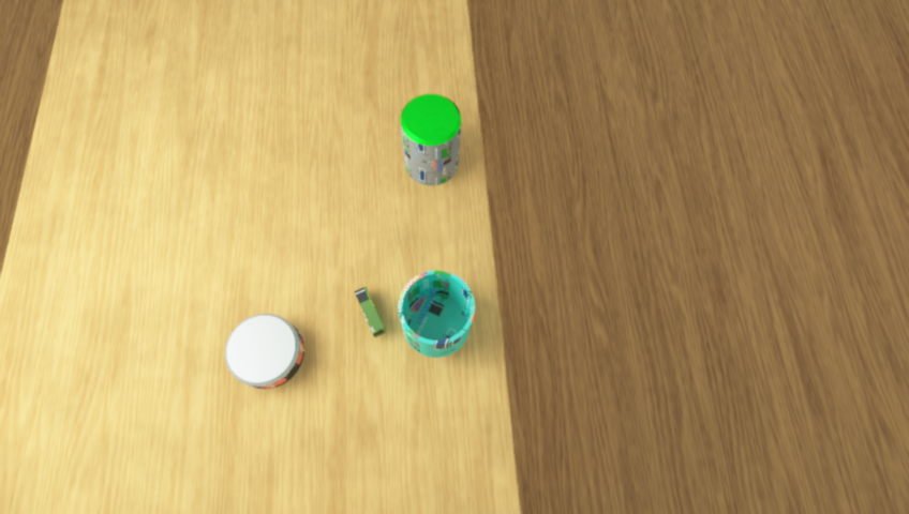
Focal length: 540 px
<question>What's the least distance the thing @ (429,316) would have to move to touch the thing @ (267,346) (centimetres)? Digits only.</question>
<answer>12</answer>
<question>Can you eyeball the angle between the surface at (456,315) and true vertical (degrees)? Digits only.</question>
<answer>90</answer>
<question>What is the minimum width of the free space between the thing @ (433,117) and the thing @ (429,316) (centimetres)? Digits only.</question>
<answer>15</answer>
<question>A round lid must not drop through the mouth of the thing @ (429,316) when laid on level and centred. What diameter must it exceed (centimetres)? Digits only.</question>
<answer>8</answer>
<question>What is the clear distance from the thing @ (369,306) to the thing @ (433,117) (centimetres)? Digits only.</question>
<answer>16</answer>
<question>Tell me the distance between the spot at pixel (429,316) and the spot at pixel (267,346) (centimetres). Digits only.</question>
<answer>19</answer>
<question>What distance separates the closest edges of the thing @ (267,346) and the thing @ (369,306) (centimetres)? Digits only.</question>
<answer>8</answer>
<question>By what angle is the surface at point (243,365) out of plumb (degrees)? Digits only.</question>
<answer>90</answer>
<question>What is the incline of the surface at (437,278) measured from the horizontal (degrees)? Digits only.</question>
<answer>89</answer>
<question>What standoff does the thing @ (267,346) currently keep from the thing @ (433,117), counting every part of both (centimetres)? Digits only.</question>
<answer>25</answer>
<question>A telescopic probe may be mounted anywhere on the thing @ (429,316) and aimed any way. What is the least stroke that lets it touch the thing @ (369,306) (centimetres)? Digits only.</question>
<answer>2</answer>
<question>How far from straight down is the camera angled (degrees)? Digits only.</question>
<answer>20</answer>
